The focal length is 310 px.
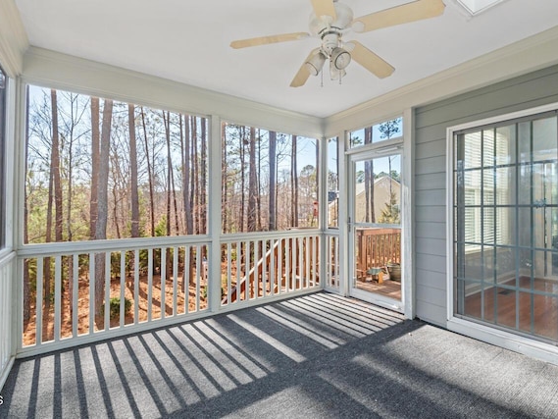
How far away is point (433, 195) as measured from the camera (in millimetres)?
3153

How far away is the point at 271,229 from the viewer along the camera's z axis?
413 centimetres

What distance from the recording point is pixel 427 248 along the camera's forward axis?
3.22 m

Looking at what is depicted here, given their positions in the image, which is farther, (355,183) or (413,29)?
(355,183)

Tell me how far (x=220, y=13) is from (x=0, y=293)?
97.5 inches

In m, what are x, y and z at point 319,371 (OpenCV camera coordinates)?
(0.30, 1.21, 2.29)

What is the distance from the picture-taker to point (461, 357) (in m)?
2.45

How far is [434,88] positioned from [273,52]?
168 centimetres

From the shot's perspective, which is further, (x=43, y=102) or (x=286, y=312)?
(x=286, y=312)

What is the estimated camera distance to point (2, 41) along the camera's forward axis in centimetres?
204

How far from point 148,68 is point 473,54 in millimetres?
2900

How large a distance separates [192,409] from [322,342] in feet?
4.15

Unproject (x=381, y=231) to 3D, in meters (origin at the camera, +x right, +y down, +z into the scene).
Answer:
(1.28, 0.27, 3.80)

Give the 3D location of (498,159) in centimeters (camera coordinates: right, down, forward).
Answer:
(197, -45, 272)

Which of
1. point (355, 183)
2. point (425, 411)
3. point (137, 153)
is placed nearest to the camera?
point (425, 411)

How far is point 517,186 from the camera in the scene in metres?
2.60

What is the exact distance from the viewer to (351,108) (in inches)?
155

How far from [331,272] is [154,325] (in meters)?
2.43

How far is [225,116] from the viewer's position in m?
3.56

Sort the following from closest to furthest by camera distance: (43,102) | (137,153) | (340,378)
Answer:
(340,378), (43,102), (137,153)

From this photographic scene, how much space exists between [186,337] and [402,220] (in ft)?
8.45

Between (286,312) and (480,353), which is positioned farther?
(286,312)

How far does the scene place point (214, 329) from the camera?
3.11 metres
